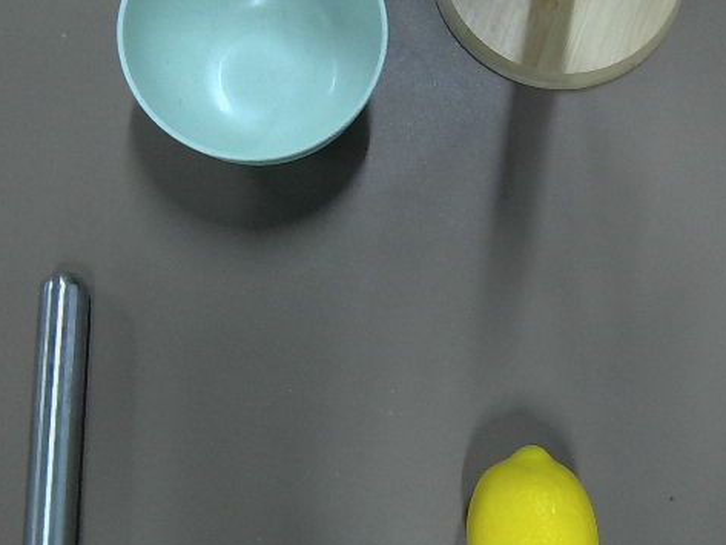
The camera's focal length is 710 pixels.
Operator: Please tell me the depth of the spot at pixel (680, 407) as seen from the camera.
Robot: 387 millimetres
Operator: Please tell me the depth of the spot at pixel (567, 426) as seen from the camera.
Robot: 386 millimetres
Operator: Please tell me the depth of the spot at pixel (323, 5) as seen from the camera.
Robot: 401 millimetres
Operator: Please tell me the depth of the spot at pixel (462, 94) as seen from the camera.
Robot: 415 millimetres
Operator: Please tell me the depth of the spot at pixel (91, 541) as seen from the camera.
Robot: 379 millimetres
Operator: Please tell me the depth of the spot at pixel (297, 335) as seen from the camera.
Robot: 394 millimetres
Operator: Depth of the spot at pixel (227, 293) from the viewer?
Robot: 398 millimetres
